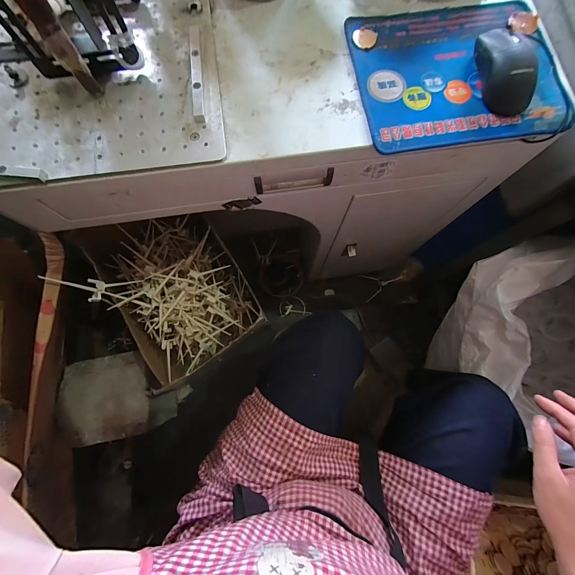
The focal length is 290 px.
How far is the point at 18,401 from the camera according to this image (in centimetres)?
53.5

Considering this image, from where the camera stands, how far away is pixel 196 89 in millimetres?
346

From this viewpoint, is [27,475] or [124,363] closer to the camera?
[27,475]

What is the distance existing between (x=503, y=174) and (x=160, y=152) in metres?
0.523

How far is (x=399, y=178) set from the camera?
0.432 metres

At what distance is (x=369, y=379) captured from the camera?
861mm

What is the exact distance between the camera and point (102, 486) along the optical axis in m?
0.815

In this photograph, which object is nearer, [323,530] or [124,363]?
[323,530]

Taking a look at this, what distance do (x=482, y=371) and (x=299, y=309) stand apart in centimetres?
58.2

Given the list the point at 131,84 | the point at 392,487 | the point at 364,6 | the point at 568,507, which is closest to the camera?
the point at 568,507

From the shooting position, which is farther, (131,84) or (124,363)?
(124,363)

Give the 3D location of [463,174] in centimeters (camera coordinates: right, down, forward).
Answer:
(28.0, -18.0, 45.4)

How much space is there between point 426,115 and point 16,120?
19.84 inches

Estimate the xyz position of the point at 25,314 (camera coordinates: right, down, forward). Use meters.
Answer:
(-0.535, 0.055, 0.583)

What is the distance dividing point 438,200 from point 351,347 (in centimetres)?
32.0

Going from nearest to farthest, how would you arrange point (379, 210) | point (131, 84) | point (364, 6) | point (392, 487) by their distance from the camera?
point (131, 84)
point (364, 6)
point (392, 487)
point (379, 210)

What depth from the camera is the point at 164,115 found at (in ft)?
1.149

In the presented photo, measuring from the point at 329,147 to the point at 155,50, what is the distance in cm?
26.2

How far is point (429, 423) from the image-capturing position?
1.500ft

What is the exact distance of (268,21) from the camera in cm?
39.3

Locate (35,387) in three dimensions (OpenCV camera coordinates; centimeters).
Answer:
(-43.5, 17.3, 49.2)

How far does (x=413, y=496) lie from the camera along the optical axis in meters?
0.429

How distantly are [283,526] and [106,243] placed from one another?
2.230 ft
